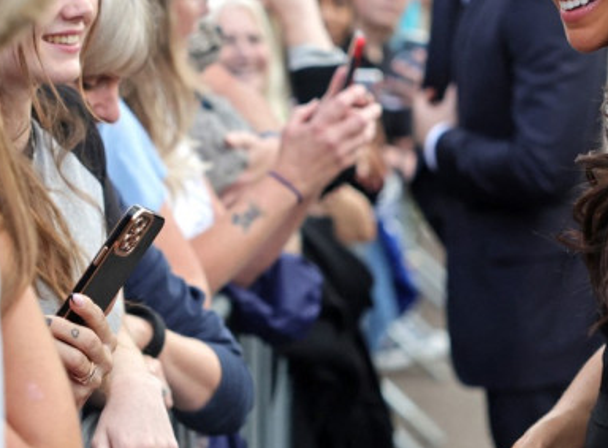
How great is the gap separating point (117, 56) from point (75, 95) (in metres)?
0.26

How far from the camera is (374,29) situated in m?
8.28

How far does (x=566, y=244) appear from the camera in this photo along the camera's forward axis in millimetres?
2541

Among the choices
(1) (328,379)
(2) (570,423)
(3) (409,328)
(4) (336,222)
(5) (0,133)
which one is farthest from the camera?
(3) (409,328)

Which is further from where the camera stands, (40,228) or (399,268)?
(399,268)

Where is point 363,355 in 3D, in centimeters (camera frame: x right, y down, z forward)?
(19, 42, 525)

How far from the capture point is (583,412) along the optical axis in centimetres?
264

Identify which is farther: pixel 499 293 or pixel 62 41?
pixel 499 293

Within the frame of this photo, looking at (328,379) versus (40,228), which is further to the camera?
(328,379)

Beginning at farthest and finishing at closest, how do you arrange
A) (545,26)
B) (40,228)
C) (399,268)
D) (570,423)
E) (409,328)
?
1. (409,328)
2. (399,268)
3. (545,26)
4. (570,423)
5. (40,228)

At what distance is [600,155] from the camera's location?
239 centimetres

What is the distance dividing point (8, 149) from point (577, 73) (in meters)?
2.66

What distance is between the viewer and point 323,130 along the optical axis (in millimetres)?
3860

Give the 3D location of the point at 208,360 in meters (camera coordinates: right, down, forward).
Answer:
(-0.17, 0.25, 3.03)

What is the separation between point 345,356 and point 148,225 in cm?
270

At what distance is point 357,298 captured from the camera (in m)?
5.40

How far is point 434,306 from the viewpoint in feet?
37.6

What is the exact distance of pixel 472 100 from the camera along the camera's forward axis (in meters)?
4.41

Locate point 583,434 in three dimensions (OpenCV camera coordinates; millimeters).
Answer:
(449, 338, 2652)

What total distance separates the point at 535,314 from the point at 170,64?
113 cm

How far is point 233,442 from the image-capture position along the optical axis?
373 cm

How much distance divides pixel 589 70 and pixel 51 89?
1.93 meters

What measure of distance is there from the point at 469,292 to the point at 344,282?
3.68ft
